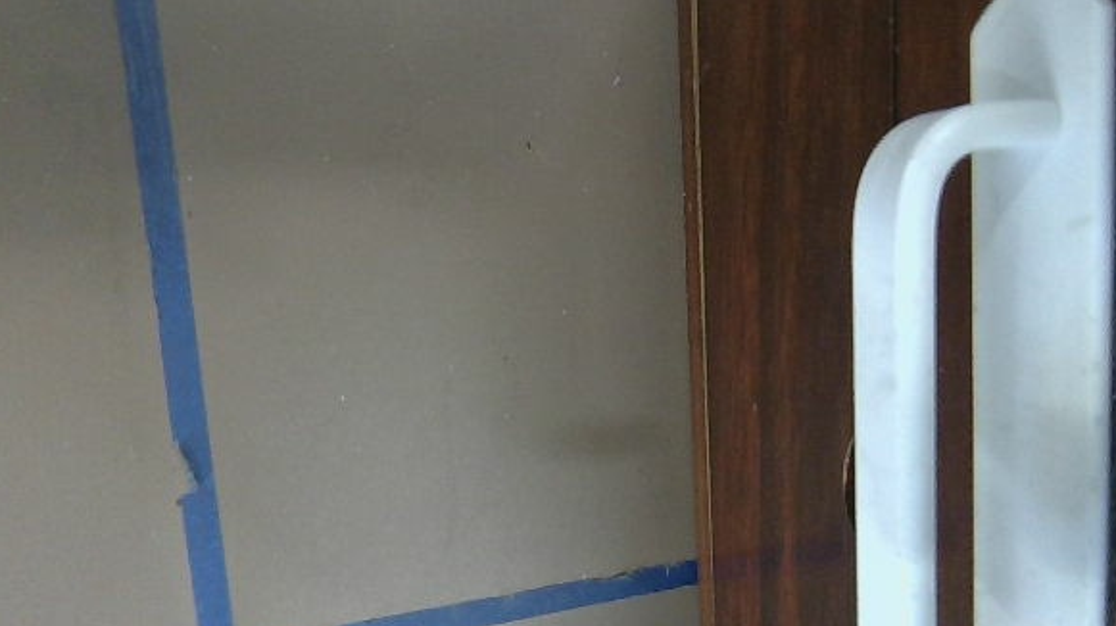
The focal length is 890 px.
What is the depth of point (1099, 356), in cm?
14.1
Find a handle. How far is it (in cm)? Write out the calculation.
Pixel: (1040, 118)
Edge pixels: (856, 383), (1107, 385)
Size in the image = √((1107 − 856)² + (385 − 383)²) = 251 px
Real size ≈ 3.9 cm
Depth = focal length × real size ÷ size in the image = 890 × 3.9 ÷ 251 = 13.8 cm
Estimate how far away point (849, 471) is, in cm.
22.2
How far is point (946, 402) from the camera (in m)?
0.175
